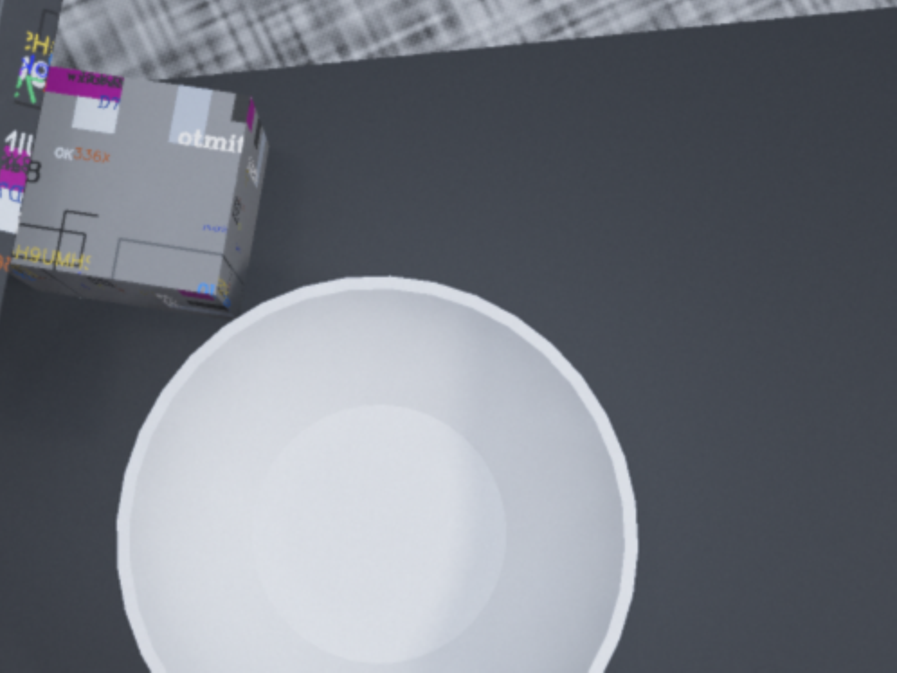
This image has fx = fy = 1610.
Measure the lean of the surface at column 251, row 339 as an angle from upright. 17 degrees
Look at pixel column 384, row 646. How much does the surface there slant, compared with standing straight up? 87 degrees
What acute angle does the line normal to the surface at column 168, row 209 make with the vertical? 0 degrees
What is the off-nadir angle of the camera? 7 degrees
